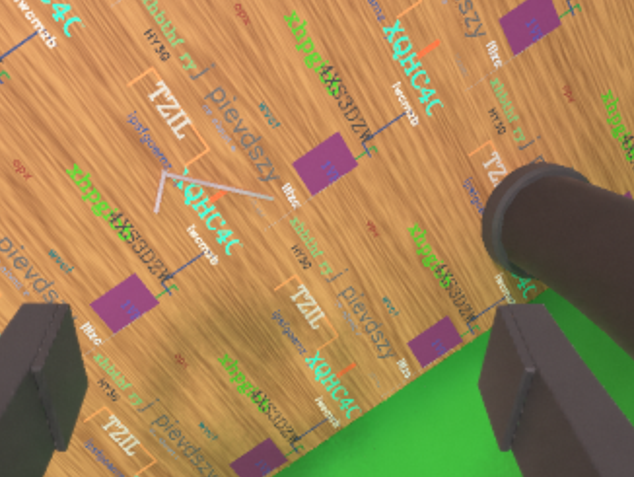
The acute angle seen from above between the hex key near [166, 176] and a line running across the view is 16°.
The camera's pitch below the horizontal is 69°.
